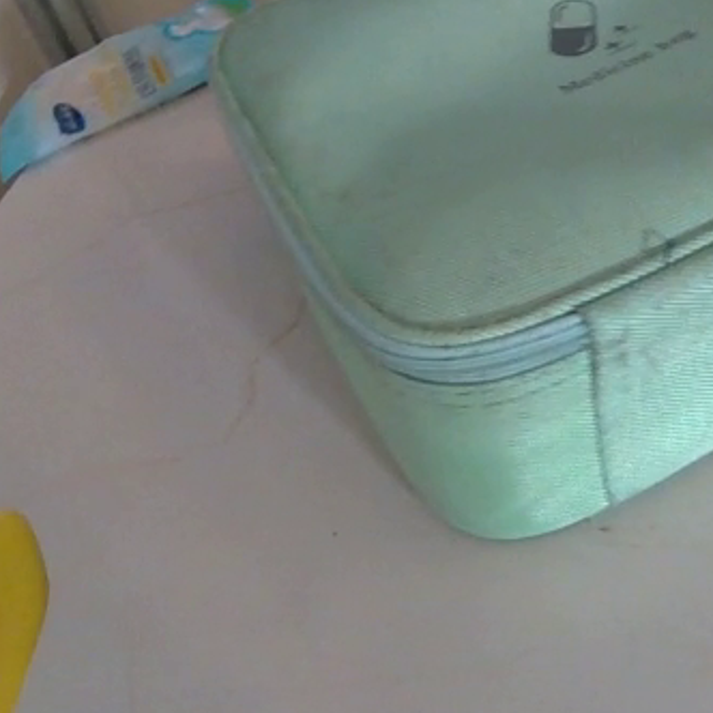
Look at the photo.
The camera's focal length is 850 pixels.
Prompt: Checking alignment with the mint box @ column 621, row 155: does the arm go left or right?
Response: right

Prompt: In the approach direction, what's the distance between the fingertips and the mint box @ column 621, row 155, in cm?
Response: 16.0 centimetres

